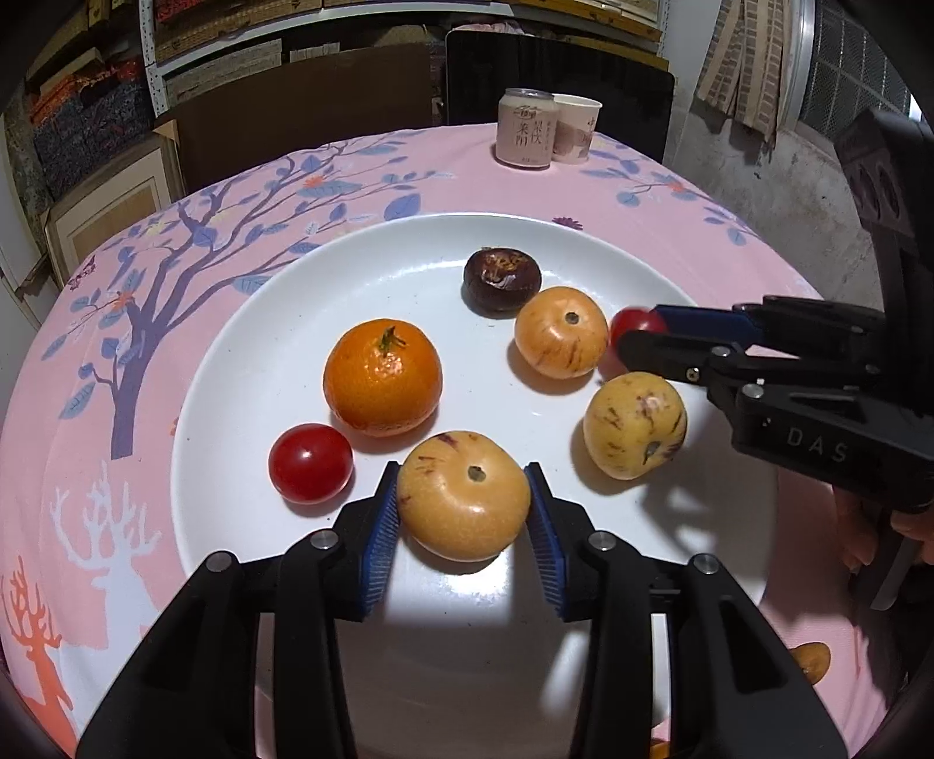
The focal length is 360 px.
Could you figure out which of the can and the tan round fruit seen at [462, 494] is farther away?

The can.

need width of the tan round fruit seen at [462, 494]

3.9 cm.

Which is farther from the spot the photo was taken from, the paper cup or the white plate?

The paper cup.

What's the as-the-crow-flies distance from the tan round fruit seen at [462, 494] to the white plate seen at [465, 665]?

6.4 cm.

